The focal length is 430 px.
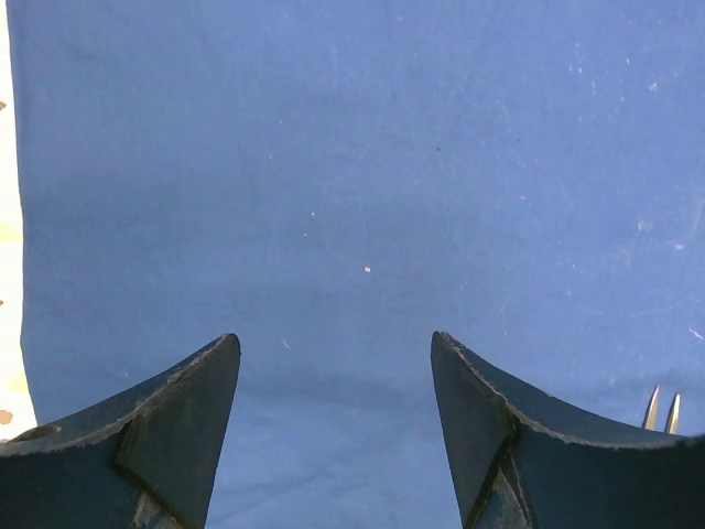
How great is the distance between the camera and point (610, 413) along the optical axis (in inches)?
13.17

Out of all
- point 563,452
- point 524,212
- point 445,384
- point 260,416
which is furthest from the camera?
point 524,212

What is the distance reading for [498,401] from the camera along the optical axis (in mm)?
85

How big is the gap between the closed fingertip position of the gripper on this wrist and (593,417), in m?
0.087

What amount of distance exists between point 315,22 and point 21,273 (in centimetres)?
21.6

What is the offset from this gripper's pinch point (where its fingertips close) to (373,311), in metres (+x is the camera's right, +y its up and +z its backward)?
(0.017, -0.003, -0.127)

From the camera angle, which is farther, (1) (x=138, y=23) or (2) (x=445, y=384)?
(1) (x=138, y=23)

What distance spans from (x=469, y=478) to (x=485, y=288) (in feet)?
0.659

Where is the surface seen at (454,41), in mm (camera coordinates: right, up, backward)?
(59, 140, -264)

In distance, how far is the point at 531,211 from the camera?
29.3 centimetres

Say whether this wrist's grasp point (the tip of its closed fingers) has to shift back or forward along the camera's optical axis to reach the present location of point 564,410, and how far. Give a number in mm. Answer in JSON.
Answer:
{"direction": "back", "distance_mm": 67}

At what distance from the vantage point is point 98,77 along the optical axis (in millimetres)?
224

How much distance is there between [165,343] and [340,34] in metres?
0.206

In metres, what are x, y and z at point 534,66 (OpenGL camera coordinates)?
(0.114, 0.132, -0.278)

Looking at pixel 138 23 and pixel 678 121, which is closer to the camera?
pixel 138 23

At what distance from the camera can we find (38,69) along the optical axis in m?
0.218

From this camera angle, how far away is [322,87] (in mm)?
250

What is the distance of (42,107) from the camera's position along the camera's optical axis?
0.723 ft

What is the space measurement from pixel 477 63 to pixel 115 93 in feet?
0.696

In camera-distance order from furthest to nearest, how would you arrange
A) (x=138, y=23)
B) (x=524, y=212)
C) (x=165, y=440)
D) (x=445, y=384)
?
(x=524, y=212)
(x=138, y=23)
(x=445, y=384)
(x=165, y=440)

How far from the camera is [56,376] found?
238 mm

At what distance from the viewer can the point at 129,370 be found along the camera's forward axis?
0.246m

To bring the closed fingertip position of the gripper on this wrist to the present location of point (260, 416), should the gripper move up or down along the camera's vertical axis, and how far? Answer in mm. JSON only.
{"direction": "down", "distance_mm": 70}

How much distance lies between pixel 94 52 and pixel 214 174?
0.085m

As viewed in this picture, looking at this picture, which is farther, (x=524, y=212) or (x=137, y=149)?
(x=524, y=212)

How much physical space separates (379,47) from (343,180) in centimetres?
8.1

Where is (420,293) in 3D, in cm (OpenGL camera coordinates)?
(4.0, -1.7, -28.2)
